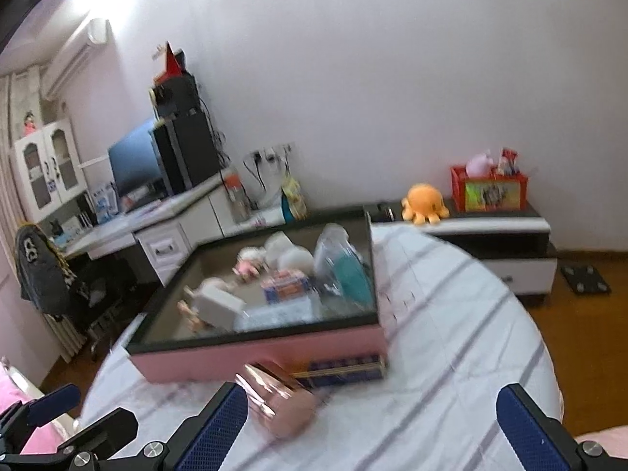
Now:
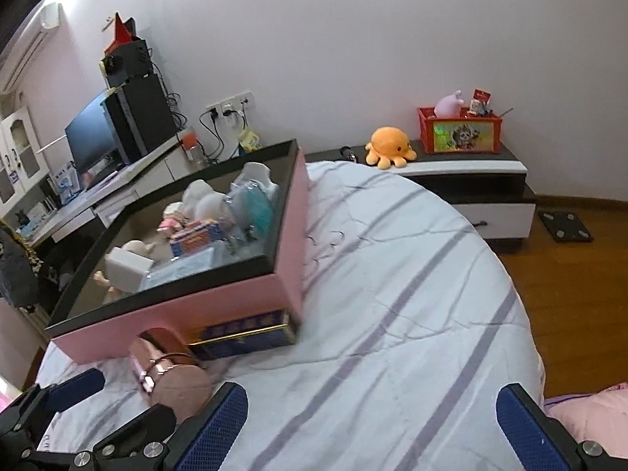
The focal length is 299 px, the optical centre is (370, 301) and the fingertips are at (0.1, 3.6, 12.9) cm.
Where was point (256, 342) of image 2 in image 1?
[355, 377]
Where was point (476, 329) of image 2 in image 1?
[517, 370]
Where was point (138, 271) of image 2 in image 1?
[233, 309]
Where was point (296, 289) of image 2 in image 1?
[385, 338]
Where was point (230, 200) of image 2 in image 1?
[331, 262]
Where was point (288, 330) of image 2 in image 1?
[382, 369]
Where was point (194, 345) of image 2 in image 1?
[300, 377]
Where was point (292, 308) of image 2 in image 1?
[385, 353]
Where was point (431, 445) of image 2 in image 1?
[490, 447]
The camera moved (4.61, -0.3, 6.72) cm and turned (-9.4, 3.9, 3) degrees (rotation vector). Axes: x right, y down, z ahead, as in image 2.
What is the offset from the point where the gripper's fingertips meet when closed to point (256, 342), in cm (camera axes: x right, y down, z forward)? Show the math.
Match in image 1: (355, 377)
Lens distortion: too large to triangulate
Estimated depth ≈ 18.0 cm
Right of the camera ≈ -7.2 cm
Down from the camera ≈ 2.6 cm
From the fingertips = (right, down, depth) - fingertips = (-7.2, 2.6, 18.0) - (0.1, 3.6, 12.9) = (-7.3, -1.0, 5.1) cm
Between the fingers? no
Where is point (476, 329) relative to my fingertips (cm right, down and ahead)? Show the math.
Match in image 1: (517, 370)
Lens distortion: too large to triangulate
Estimated depth ≈ 17.1 cm
Right of the camera ≈ 6.4 cm
Down from the camera ≈ 1.6 cm
From the fingertips = (right, down, depth) - fingertips = (6.4, 1.6, 17.1) - (0.1, 3.6, 12.9) = (6.3, -2.0, 4.2) cm
Between the fingers? no
